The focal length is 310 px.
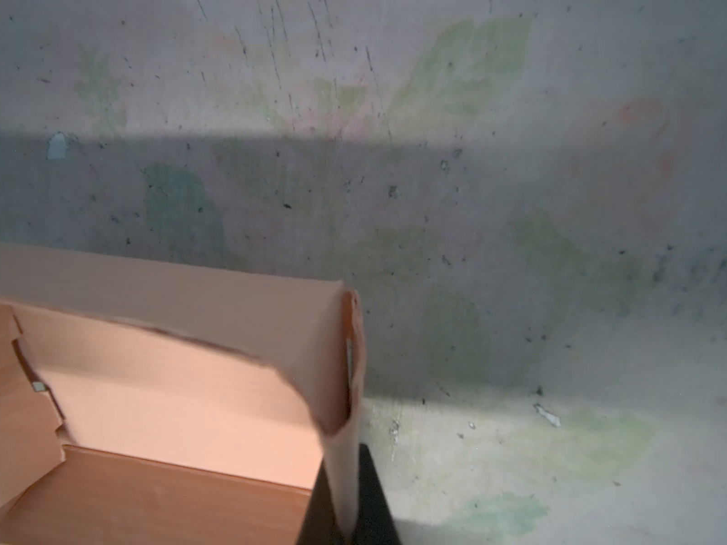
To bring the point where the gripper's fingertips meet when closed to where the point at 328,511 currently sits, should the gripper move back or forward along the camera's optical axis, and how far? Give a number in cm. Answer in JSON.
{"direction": "back", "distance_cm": 2.6}

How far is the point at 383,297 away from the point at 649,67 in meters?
0.11

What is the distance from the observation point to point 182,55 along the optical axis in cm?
12.1

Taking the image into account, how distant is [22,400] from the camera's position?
4.60 inches

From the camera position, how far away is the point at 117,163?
0.13m

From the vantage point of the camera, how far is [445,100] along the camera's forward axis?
0.12m

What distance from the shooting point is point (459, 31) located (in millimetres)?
112

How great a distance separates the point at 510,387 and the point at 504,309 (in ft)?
0.10

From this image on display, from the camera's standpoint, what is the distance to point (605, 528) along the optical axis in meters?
0.12

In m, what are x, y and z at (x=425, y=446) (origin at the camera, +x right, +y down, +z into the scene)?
(0.025, 0.068, 0.128)

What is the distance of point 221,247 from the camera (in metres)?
0.13

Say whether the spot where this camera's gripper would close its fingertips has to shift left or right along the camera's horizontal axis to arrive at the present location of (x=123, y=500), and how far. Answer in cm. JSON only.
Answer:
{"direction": "left", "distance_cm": 9.8}

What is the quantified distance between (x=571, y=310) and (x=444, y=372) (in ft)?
0.17

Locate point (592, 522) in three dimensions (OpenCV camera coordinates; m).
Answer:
(0.092, 0.095, 0.126)

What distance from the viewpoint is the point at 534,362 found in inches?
4.77

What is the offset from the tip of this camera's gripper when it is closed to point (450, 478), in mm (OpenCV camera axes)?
(43, 27, 36)

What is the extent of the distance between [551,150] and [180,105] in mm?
142

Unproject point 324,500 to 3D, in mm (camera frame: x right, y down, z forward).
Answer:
(-9, 50, 69)

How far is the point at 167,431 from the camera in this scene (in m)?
0.13

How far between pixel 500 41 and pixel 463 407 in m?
0.13

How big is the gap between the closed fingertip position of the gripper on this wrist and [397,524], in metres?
0.07

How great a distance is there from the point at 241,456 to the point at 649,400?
6.31 inches
